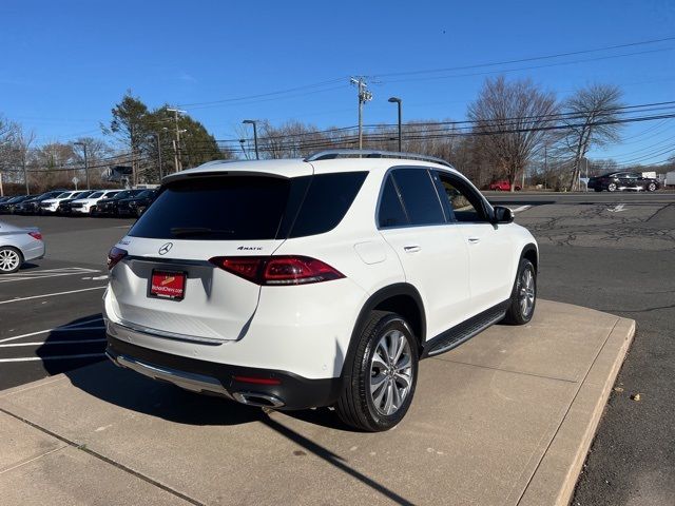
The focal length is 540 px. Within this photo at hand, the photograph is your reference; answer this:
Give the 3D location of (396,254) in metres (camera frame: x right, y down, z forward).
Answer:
(0.38, 0.01, 3.53)

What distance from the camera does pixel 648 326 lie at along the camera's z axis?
622 cm

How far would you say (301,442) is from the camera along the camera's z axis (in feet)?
11.2

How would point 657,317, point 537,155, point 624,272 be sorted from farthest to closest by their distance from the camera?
point 537,155 > point 624,272 > point 657,317

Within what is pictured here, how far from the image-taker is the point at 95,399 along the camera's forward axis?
13.6ft

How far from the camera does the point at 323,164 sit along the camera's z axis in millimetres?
3422

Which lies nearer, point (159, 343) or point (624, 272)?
point (159, 343)

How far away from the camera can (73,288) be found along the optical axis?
9.52 metres

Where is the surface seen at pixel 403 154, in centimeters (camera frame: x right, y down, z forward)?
(52, -78, 426)

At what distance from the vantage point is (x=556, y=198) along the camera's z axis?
35312 mm

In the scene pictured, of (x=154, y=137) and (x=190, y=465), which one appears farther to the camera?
(x=154, y=137)

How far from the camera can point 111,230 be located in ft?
84.5

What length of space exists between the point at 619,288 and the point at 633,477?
6.23 meters

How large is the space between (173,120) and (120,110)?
7525 millimetres

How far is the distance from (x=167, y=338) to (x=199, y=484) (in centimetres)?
85

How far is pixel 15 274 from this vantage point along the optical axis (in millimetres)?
11727

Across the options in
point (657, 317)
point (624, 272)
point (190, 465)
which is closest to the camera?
point (190, 465)

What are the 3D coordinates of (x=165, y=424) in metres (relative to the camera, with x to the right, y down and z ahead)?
(-1.19, 1.18, 3.70)

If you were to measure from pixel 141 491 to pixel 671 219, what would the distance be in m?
21.0

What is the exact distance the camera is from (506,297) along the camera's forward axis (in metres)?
5.39

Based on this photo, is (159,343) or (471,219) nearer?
(159,343)

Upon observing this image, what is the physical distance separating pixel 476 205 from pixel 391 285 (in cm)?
215

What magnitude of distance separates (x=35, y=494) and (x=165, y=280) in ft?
4.35
